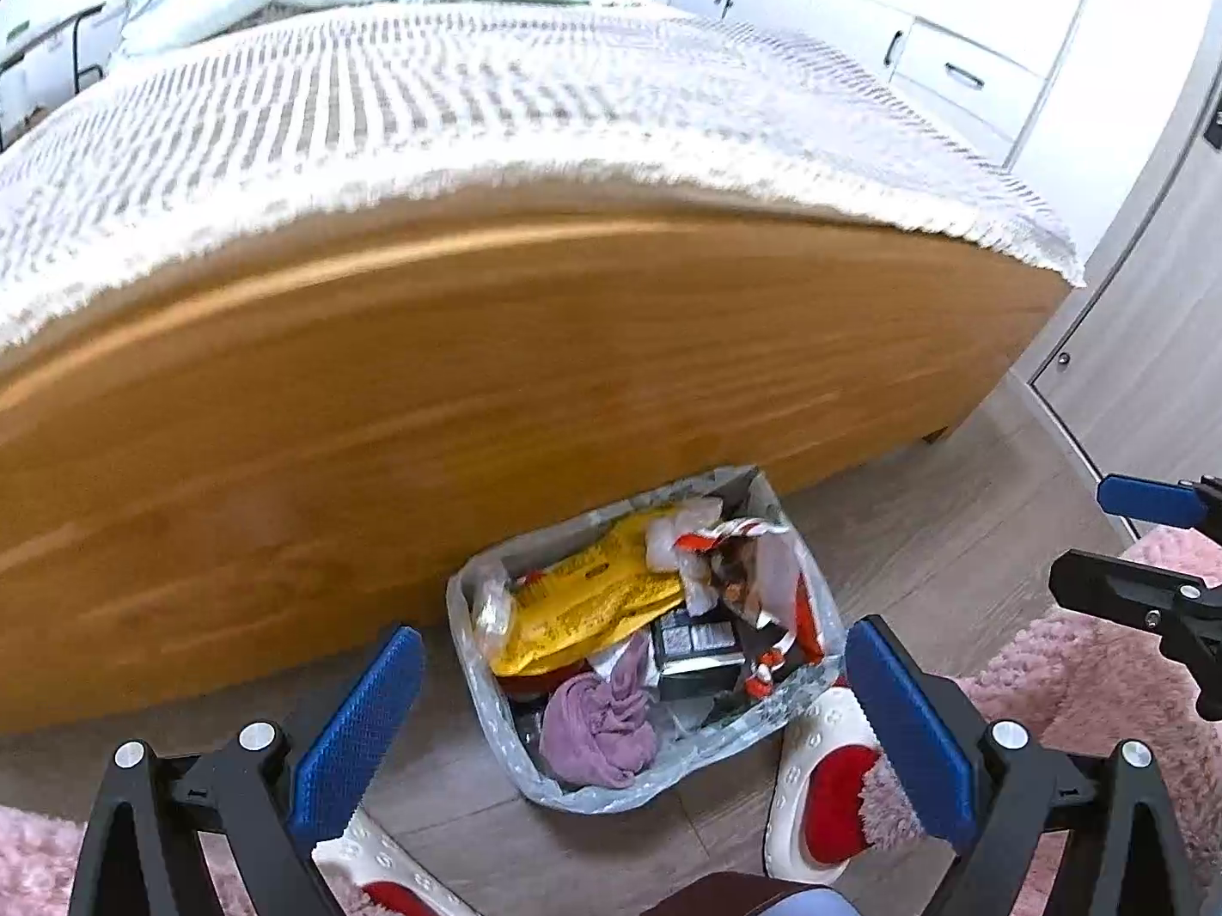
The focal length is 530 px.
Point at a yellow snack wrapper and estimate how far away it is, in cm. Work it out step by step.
Position in the image: (603, 591)
Edges: (564, 560), (615, 643)
Size in the image = sqrt((615 - 564)^2 + (643 - 560)^2) = 97 px
Physical size ≈ 6.8 cm
Distance from the camera = focal length * physical size / size in the image = 530 * 6.8 / 97 = 37.2 cm
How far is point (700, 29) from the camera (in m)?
0.681
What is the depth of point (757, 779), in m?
0.458
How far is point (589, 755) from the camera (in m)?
0.279
